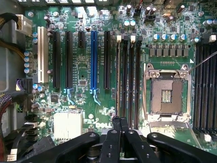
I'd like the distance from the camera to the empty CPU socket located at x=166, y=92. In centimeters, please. Roughly 21.1 centimeters from the viewpoint.
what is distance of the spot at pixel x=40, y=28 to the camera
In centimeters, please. Approximately 20.1 centimeters.
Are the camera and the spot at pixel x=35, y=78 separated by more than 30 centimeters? no
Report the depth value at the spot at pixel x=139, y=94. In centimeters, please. About 21.3 centimeters from the camera.
